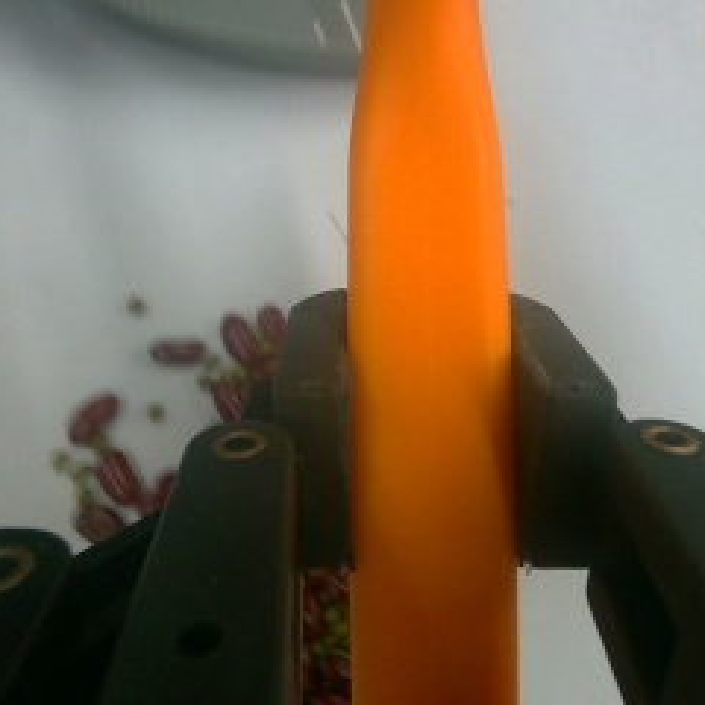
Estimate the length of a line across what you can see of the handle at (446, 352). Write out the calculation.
True size ≈ 1.8 cm
Endpoints: (351, 354), (509, 351)
Size in pixels = sqrt((509 - 351)^2 + (354 - 351)^2) = 158 px
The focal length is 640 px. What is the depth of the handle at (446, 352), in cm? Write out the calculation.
Depth = focal length * true size / size in pixels = 640 * 1.8 / 158 = 7.3 cm
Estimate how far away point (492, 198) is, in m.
0.07
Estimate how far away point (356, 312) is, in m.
0.07
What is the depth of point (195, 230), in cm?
19.9
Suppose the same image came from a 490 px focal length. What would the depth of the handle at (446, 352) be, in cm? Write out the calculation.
Depth = focal length * true size / size in pixels = 490 * 1.8 / 158 = 5.6 cm
